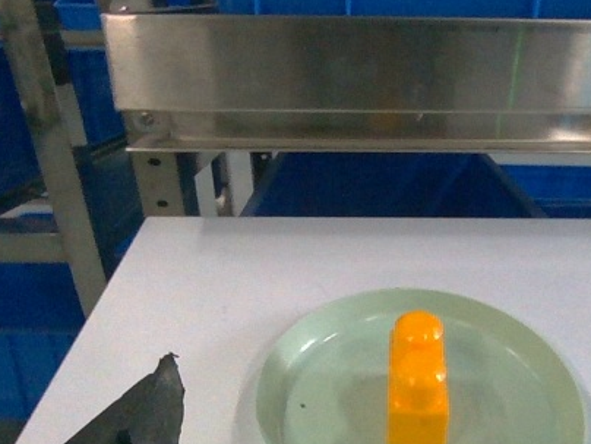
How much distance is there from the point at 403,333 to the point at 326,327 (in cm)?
8.8

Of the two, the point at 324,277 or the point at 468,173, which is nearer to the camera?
the point at 324,277

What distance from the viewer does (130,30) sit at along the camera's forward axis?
444 millimetres

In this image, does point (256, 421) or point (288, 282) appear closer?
point (256, 421)

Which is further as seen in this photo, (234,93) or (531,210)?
(531,210)

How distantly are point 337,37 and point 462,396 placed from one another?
0.26m

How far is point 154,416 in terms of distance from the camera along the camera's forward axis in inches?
3.55

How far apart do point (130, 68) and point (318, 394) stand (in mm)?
275

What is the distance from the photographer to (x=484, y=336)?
1.193ft

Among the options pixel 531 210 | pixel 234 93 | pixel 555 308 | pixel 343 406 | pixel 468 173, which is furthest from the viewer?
pixel 468 173

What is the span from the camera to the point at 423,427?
0.28 m

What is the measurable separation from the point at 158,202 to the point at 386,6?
0.33m

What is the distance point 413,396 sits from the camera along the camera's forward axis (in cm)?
27.3

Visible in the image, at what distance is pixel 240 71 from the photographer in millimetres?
444

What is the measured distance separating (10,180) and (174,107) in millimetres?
383

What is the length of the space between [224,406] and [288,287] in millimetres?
122

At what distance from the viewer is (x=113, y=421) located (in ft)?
0.28

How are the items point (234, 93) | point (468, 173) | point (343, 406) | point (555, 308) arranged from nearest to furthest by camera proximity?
point (343, 406)
point (555, 308)
point (234, 93)
point (468, 173)

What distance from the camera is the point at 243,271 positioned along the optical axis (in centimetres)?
46.3

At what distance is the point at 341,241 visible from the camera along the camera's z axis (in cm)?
49.7

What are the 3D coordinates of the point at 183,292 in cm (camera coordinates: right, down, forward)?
(-8.1, 5.2, 44.4)

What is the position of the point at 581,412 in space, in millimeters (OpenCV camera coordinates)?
(150, 100, 290)

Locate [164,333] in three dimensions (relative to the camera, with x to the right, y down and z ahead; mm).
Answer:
(-87, 75, 404)
